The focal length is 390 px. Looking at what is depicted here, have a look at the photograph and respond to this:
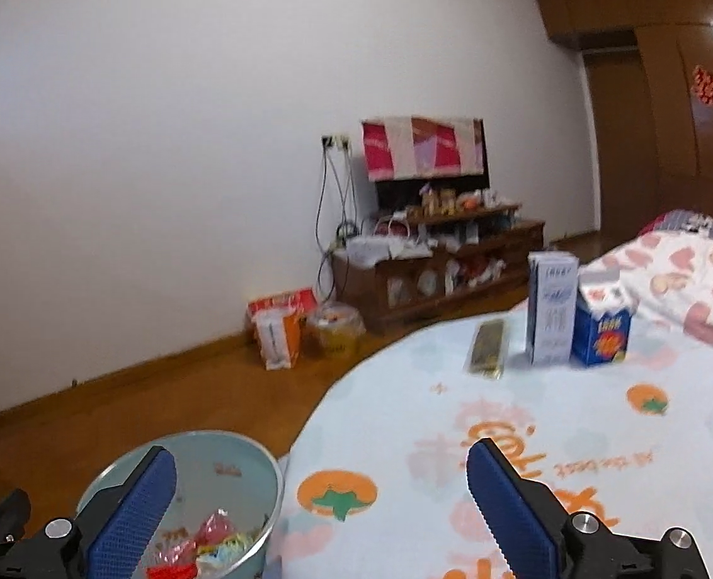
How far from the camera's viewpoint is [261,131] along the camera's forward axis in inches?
77.33

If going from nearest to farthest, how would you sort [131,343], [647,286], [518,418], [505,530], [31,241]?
[505,530] < [518,418] < [647,286] < [31,241] < [131,343]

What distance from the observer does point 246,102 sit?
6.194 feet

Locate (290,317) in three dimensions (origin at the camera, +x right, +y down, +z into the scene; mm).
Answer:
(-310, 131, 1818)

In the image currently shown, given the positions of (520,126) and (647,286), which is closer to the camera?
(647,286)

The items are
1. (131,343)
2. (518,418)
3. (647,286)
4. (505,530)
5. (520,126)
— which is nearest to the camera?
(505,530)

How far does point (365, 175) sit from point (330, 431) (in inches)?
82.89

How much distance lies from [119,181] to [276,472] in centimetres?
187.9

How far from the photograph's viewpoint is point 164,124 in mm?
1707

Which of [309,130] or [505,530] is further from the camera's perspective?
[309,130]

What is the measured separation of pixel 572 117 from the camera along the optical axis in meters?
3.299

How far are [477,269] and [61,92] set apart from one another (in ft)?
8.431

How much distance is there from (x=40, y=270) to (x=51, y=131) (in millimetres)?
738

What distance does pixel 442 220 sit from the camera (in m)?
2.053

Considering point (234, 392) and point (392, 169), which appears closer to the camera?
point (234, 392)

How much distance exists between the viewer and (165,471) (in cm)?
9.7

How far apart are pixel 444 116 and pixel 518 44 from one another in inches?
53.78

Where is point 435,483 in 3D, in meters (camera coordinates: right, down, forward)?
(0.068, 0.154, 0.284)

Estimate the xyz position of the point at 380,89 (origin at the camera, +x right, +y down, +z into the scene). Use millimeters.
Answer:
(178, -1273, 2241)

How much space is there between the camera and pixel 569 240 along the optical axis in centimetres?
355.1

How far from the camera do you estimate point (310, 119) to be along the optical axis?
6.808 feet

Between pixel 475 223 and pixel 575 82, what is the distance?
265.5 cm

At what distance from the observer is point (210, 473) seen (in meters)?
0.399
